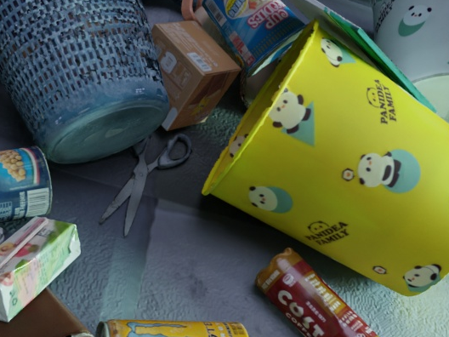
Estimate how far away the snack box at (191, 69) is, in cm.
95.6
